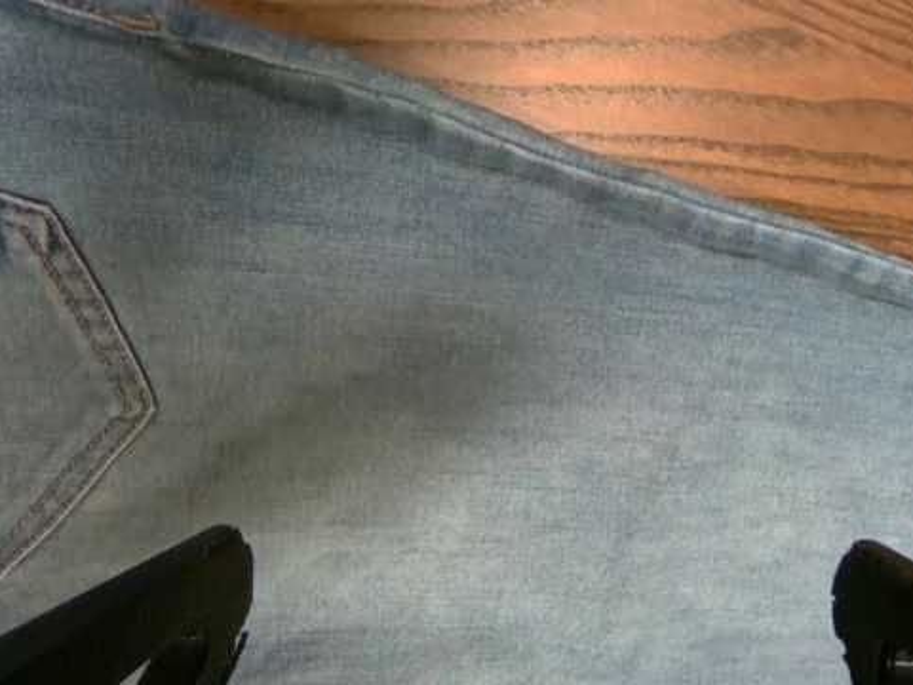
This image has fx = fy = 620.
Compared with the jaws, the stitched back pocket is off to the left.
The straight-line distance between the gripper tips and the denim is 12 cm.
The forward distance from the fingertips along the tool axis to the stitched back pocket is 8 cm.
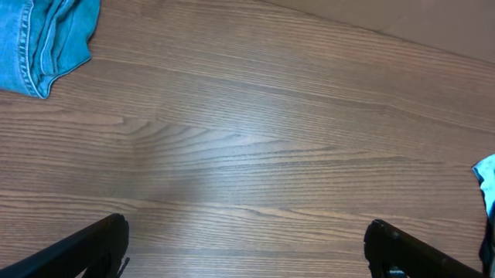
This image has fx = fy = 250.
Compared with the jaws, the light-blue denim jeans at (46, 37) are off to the left.
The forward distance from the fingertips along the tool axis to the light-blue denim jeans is 30 cm.
